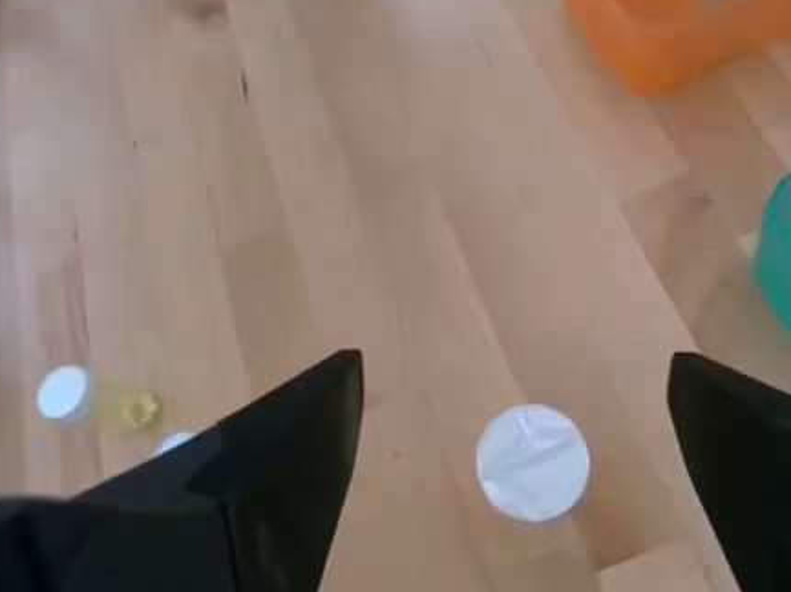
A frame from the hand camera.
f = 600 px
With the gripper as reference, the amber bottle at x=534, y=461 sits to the right.
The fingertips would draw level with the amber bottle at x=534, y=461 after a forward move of 101 mm.
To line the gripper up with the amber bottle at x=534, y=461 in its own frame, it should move 16 mm to the right and 96 mm down.
